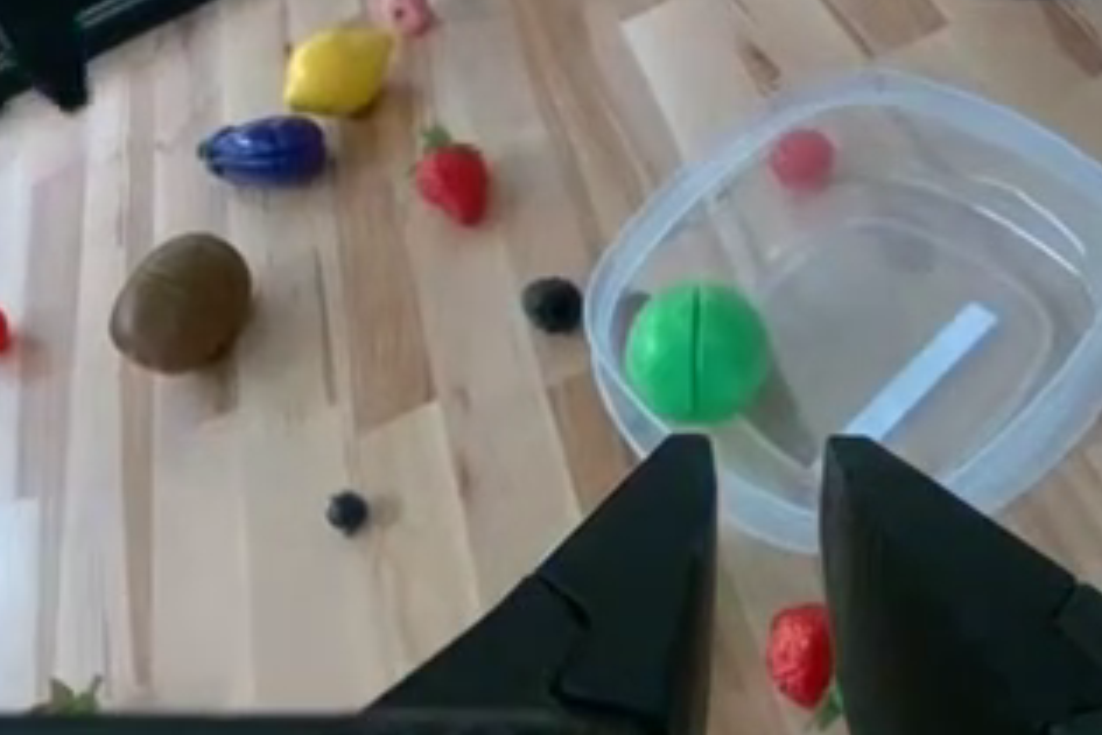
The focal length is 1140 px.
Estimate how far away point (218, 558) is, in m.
0.45
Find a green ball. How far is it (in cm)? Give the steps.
Location: (694, 362)
Edge pixels: (627, 353), (767, 353)
Size in pixels = 767 - 627 = 140 px
Real size ≈ 4.8 cm
Distance from the camera = focal length · real size / size in pixels = 1140 · 4.8 / 140 = 39.1 cm
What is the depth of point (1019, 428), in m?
0.37
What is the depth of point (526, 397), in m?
0.45
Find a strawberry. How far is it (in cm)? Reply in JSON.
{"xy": [453, 169], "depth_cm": 50.3}
